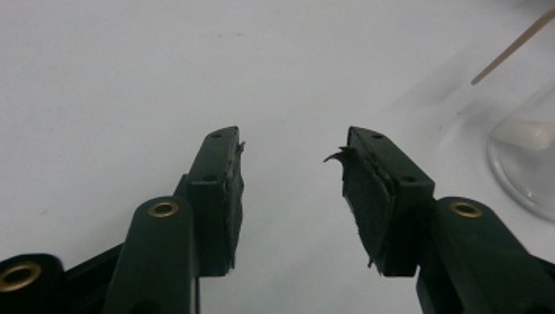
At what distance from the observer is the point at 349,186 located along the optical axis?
0.351ft

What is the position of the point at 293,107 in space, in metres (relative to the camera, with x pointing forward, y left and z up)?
(0.219, -0.010, 0.032)

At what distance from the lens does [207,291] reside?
15.1 cm

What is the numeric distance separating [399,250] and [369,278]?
0.320 ft

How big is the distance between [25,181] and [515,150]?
293 millimetres

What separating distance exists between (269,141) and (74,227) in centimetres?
11.0

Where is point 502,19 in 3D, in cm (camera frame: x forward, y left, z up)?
(32.6, -21.3, 13.0)

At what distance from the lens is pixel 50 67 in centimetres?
20.0

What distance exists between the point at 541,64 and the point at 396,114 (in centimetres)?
16.9

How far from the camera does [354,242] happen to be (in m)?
0.18

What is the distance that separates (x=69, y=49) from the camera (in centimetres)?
21.1

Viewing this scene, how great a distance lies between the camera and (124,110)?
194 mm

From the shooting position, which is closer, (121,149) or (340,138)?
(121,149)

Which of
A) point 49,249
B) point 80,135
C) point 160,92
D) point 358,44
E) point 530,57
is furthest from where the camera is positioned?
point 530,57

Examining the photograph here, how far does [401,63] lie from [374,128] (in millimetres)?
75

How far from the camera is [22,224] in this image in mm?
151

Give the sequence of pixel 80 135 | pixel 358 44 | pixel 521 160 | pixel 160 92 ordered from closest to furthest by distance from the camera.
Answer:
pixel 80 135 → pixel 160 92 → pixel 521 160 → pixel 358 44

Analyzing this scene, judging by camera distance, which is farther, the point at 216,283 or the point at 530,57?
the point at 530,57

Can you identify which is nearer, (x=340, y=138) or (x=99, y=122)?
(x=99, y=122)

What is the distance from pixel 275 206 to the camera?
0.18 m

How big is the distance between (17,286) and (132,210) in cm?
11.3

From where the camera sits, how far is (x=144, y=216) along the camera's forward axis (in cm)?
7.2

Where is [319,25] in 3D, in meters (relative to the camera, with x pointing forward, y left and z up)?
(0.269, -0.033, 0.104)
